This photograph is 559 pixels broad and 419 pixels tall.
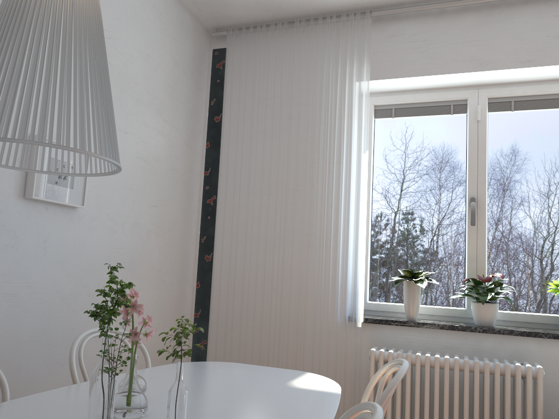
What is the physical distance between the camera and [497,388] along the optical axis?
2.48 m

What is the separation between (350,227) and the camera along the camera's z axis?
2.98 meters

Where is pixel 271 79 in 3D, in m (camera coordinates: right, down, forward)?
(-0.06, -0.94, 3.28)

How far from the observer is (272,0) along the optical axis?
3.09 meters

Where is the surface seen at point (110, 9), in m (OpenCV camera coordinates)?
(-0.89, -1.10, 2.54)

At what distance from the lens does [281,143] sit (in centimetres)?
319

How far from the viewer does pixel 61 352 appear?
2252 millimetres

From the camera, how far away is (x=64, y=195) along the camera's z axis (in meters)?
2.20

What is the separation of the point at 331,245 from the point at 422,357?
2.72ft

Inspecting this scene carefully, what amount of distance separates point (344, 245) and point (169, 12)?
6.03ft

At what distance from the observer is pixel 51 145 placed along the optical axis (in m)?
0.78

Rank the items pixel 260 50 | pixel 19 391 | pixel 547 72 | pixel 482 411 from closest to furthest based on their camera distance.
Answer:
pixel 19 391
pixel 482 411
pixel 547 72
pixel 260 50

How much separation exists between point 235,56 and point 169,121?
0.72 metres

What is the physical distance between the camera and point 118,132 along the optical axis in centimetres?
261

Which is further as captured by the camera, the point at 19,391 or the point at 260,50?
the point at 260,50

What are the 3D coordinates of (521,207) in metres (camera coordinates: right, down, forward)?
(1.49, -0.07, 2.98)

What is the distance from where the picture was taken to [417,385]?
2613 mm

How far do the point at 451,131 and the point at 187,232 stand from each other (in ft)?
6.19

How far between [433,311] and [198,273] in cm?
159

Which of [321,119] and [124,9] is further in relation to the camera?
[321,119]

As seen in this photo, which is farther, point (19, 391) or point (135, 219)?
point (135, 219)

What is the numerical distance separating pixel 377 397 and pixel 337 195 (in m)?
1.54

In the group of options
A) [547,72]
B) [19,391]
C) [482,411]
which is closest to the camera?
[19,391]
